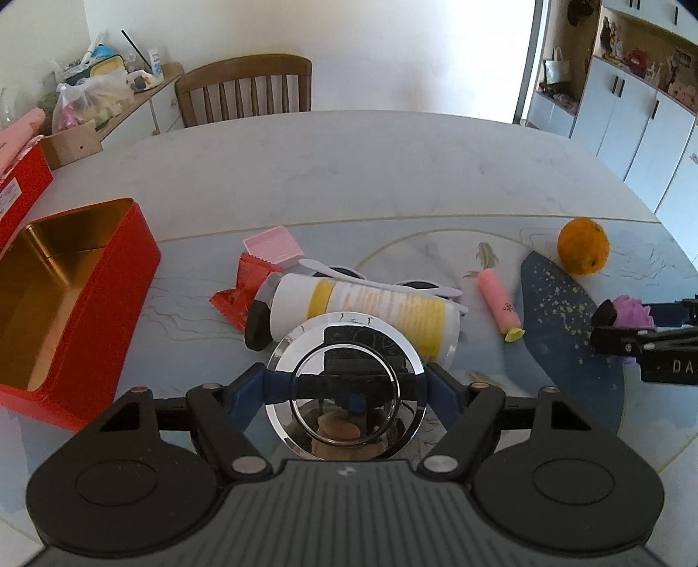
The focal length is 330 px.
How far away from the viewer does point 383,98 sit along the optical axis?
1.038 meters

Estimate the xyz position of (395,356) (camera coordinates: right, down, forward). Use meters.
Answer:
(0.022, 0.029, 0.140)

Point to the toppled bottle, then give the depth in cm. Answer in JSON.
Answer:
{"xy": [367, 299], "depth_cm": 18.0}

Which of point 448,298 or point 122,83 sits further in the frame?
point 122,83

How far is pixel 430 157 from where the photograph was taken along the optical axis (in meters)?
0.383

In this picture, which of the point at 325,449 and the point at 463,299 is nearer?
the point at 325,449

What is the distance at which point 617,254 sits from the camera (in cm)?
28.0

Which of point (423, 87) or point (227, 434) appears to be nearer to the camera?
point (227, 434)

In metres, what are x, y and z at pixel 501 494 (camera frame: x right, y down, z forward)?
(0.029, 0.037, 0.046)

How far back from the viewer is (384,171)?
13.99 inches

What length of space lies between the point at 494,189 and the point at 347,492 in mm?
372

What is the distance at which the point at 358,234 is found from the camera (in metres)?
0.283

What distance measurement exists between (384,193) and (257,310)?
201 millimetres

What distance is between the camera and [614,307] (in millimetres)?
179

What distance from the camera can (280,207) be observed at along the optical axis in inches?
12.18

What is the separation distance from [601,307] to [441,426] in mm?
149

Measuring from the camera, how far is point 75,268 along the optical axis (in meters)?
0.256

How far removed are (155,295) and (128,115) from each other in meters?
0.623
